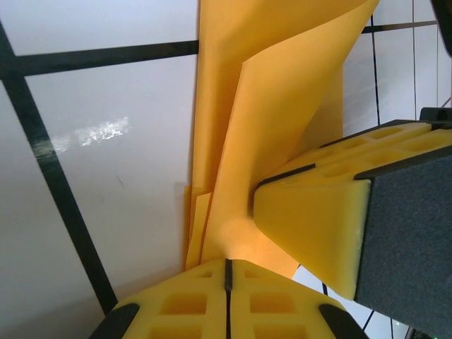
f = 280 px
<question>With 2 inches more along my pointing direction, would I still be short of the paper at column 283, row 106?</question>
<answer>No.</answer>
<question>wrist cam: the paper at column 283, row 106 above or below the jaws' center line, how far
Give it in inches.</question>
<answer>up by 1.9</answer>
<question>How far do I shift left or right to line up with the paper at column 283, row 106 in inches?</question>
<answer>right by 0.8</answer>
